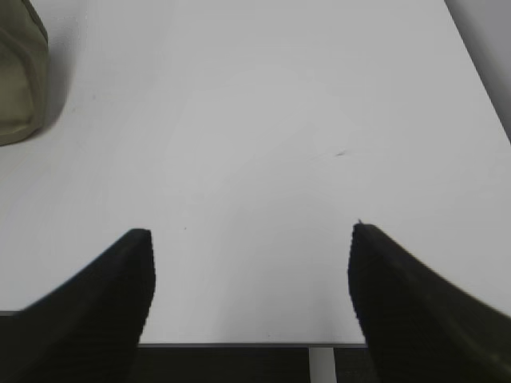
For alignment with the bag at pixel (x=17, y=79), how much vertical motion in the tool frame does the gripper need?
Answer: up: 18 millimeters
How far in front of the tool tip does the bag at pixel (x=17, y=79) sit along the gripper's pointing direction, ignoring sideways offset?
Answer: 200 millimeters
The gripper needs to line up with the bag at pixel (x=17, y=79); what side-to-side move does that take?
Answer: left: 170 millimeters
